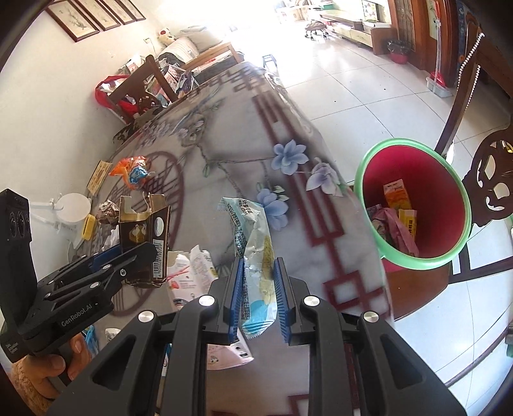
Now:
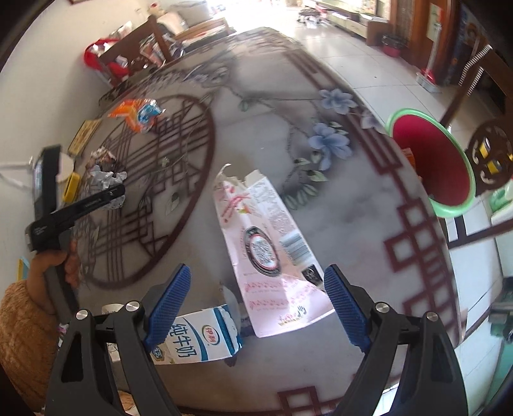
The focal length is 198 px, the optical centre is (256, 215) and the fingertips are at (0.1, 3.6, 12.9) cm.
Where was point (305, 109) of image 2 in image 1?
[254, 172]
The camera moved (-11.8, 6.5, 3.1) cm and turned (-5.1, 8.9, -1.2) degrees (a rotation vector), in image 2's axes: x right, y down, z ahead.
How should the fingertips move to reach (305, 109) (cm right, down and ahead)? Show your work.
In image 1: (254, 172)
Lens distortion: too large to triangulate
Estimated depth ~ 25.4 cm
Right of the camera ~ 7.1 cm
Down from the camera ~ -15.7 cm
From the fingertips = (right, down, depth) - fingertips = (7.1, -15.7, 25.4) - (0.1, 3.6, 12.9) = (7.0, -19.3, 12.5) cm
Would closing now pinch that exact spot? no
